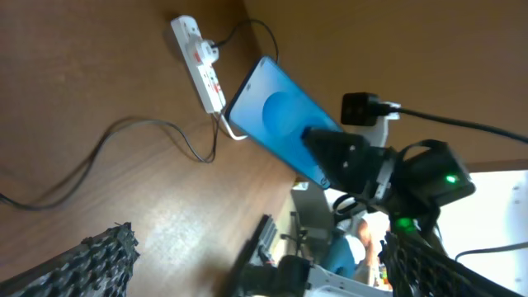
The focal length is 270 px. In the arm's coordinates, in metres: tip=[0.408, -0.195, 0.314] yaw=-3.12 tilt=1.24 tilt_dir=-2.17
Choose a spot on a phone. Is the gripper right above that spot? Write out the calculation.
Phone: pixel (272, 110)
Where the gripper would land: left of the image
Gap right in the image ~ 0.113 m
Gap up in the image ~ 0.134 m
Image right, in the arm's axes = (cos(yaw), sin(yaw)) = (cos(-3.12), sin(-3.12)) = (-1.000, -0.022)
Image up, in the arm's axes = (-sin(yaw), cos(yaw)) = (0.022, -1.000)
Move = gap right * image right + gap up * image up = 0.113 * (-1.000, -0.022) + 0.134 * (0.022, -1.000) = (-0.110, -0.136) m
Goal = tip + move = (0.408, -0.195) + (-0.110, -0.136) = (0.298, -0.331) m
Length of the move = sqrt((-0.110)**2 + (-0.136)**2) = 0.175 m
Lined up (within 0.02 m)? 0.175 >= 0.02, so no
